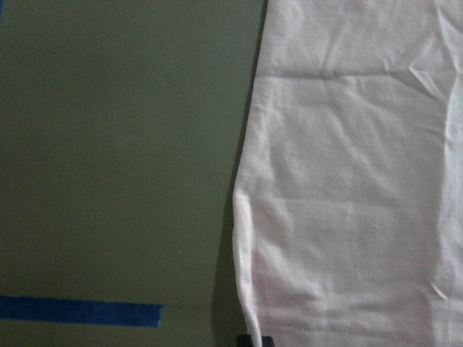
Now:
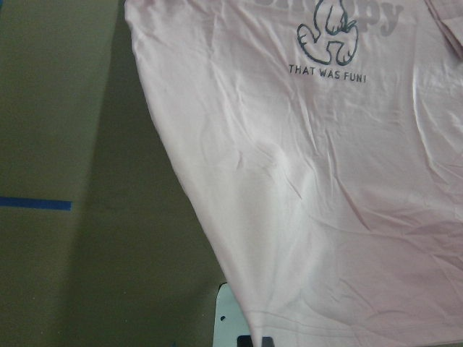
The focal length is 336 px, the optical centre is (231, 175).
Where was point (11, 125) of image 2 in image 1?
[36, 127]
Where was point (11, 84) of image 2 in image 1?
[40, 37]
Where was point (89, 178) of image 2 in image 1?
[200, 246]
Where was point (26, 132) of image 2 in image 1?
[66, 143]
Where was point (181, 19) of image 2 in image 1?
out of view
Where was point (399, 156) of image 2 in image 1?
out of view
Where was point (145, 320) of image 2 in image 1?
out of view
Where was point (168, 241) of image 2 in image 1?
out of view
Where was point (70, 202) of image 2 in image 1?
[157, 307]
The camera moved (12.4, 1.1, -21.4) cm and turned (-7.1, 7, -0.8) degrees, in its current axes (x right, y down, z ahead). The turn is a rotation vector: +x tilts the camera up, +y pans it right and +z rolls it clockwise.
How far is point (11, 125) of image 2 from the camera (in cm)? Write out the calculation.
In image 1: (36, 127)
Lens distortion: small
Without the rotation = (36, 127) rotated by (7.1, -7, 0.8) degrees = (-29, 74)
Disparity in y = 74 - 125 = -51 px
Pixels from centre = 74 - 175 = -101 px
Depth = (focal length * move down - pixels from centre * move ahead) / disparity = (336 * 1.1 - (-101) * (-21.4)) / (-51) = (369.6 - 2161.4) / (-51) = -1791.8 / (-51) = 35.1 cm
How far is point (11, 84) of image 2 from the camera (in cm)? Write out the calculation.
In image 1: (40, 37)
Lens distortion: small
Without the rotation = (40, 37) rotated by (7.1, -7, 0.8) degrees = (-32, -33)
Disparity in y = -33 - 84 = -117 px
Pixels from centre = -33 - 175 = -208 px
Depth = (focal length * move down - pixels from centre * move ahead) / disparity = (336 * 1.1 - (-208) * (-21.4)) / (-117) = (369.6 - 4451.2) / (-117) = -4081.6 / (-117) = 34.9 cm
